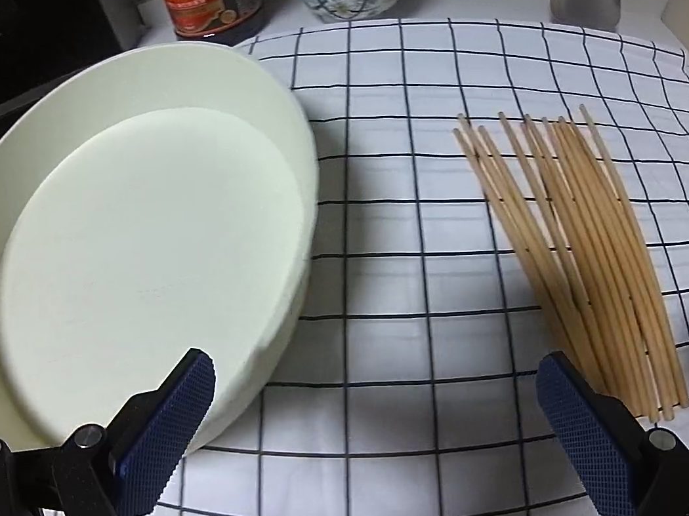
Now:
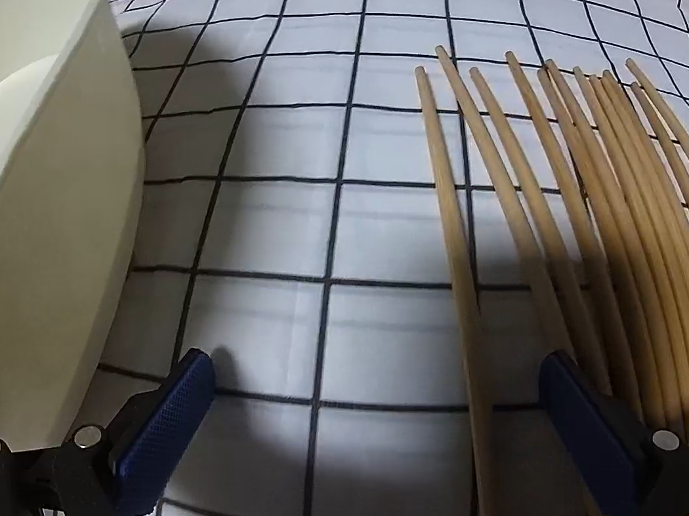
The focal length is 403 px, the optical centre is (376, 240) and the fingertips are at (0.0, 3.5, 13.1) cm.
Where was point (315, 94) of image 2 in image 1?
[390, 147]
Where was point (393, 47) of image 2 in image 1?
[431, 112]
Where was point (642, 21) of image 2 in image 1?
[591, 69]
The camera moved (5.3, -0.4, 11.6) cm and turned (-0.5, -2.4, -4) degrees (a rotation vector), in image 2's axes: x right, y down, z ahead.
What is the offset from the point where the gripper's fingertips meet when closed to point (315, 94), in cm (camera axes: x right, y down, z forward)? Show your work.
Same point in image 1: (390, 147)
Lens distortion: small
Corrected for the turn = (390, 147) rotated by (0.5, 2.4, 4) degrees = (414, 145)
Disparity in x = 414 - 315 = 99 px
Pixels from centre = 414 - 376 = 38 px
Depth = (focal length * move right - pixels from centre * move ahead) / disparity = (403 * 5.3 - 38 * 11.6) / 99 = (2135.9 - 440.8) / 99 = 1695.1 / 99 = 17.1 cm
Right of the camera ≈ -2.7 cm
Down from the camera ≈ -6.6 cm
Offset = (right, down, depth) - fingertips = (-2.7, -6.6, 17.1) - (0.0, 3.5, 13.1) = (-2.7, -10.1, 4.0) cm
If I closed now, would that point be between the fingertips? no
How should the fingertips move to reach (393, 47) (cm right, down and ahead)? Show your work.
Same point in image 1: (431, 112)
Lens distortion: too large to triangulate
Depth by eye ≈ 18.2 cm
Right of the camera ≈ 0.9 cm
Down from the camera ≈ -9.5 cm
Offset = (right, down, depth) - fingertips = (0.9, -9.5, 18.2) - (0.0, 3.5, 13.1) = (0.9, -13.0, 5.1) cm
If I closed now, would that point be between the fingertips? no
